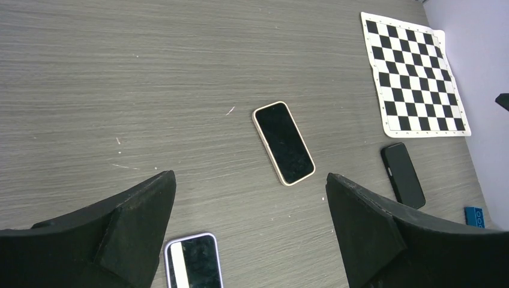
What length does the phone located at 272,119 have? Maybe 15.1 centimeters.
